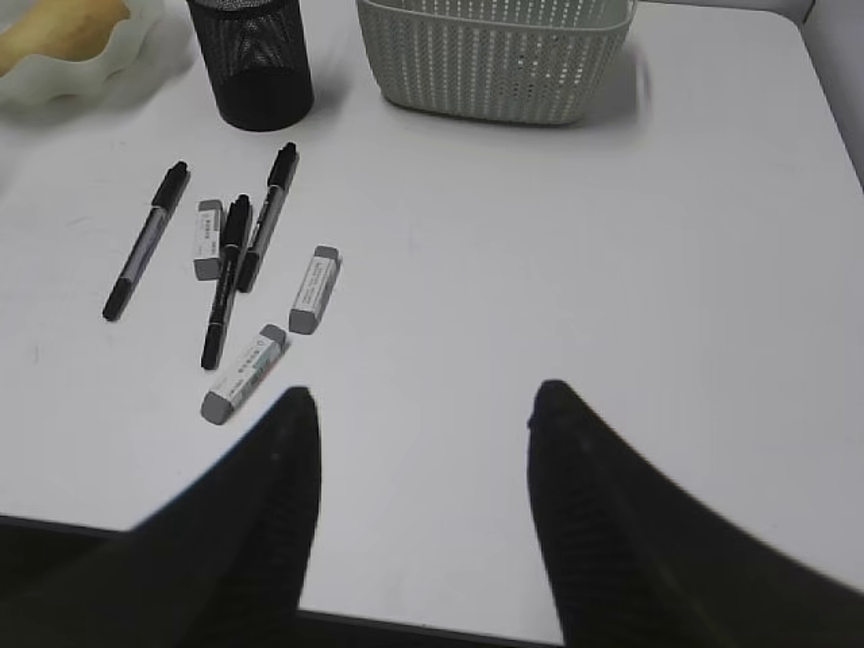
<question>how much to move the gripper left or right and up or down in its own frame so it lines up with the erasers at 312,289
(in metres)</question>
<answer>left by 0.065 metres; down by 0.086 metres</answer>
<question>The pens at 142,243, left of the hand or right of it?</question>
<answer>left</answer>
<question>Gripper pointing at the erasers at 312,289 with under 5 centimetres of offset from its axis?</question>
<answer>no</answer>
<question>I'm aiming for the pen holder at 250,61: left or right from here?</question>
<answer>left</answer>
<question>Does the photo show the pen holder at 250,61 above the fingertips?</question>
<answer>yes</answer>
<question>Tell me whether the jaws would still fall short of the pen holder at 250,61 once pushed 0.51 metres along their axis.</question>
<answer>no</answer>
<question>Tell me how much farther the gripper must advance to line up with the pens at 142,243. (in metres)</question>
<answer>about 0.306 metres</answer>
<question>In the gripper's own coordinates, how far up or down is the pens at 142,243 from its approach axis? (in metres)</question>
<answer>down by 0.070 metres</answer>
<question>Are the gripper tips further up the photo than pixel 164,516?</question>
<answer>yes</answer>
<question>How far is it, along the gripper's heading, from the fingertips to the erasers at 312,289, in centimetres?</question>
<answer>about 26.7 centimetres</answer>
